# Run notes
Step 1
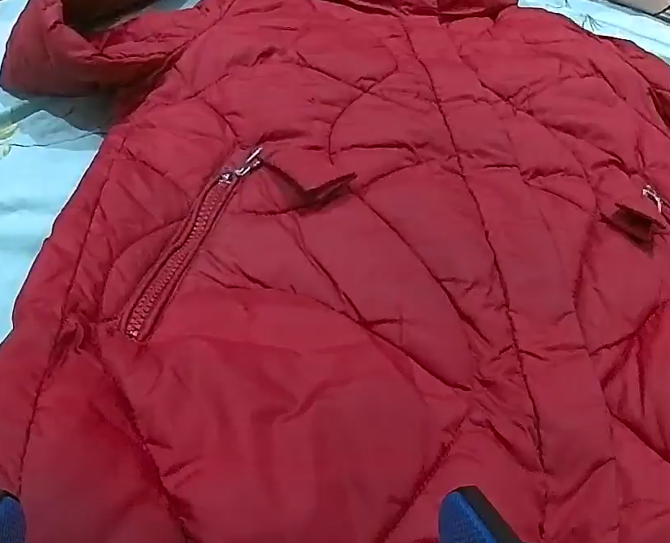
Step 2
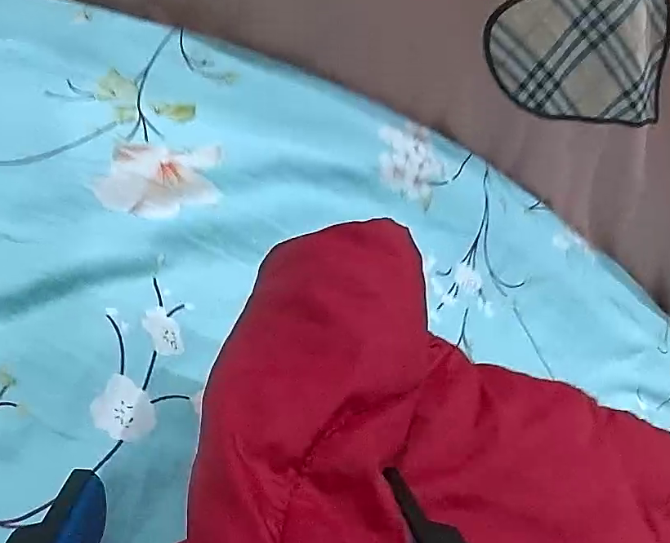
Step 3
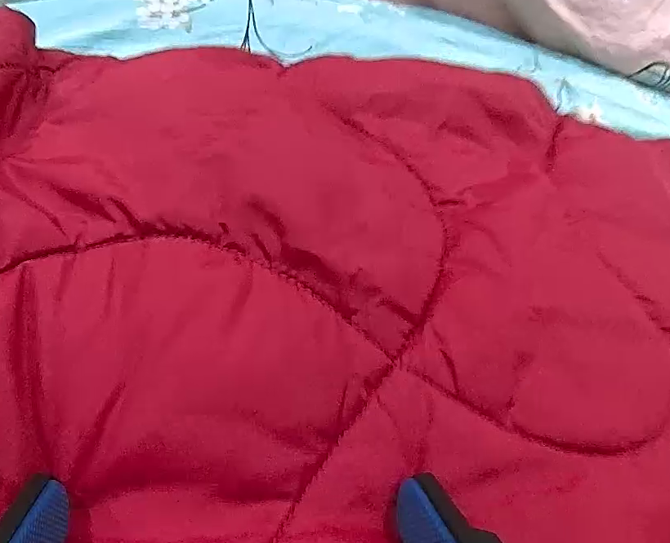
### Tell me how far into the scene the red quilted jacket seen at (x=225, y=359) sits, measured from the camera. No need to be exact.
115 mm.

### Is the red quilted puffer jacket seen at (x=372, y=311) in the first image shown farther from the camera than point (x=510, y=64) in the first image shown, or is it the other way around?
Point (x=510, y=64) in the first image shown.

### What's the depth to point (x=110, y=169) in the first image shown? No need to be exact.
313 mm.

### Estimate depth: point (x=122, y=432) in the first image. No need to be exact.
184 mm.

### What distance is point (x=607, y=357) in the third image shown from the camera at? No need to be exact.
144 mm.

